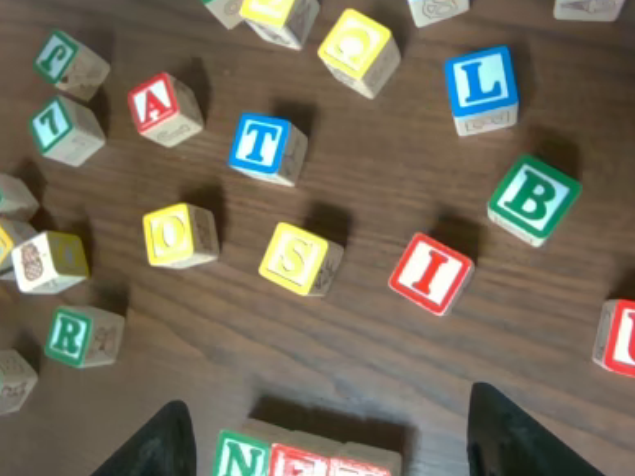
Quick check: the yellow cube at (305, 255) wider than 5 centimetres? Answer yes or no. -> No
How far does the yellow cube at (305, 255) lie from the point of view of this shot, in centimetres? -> 26.9 centimetres
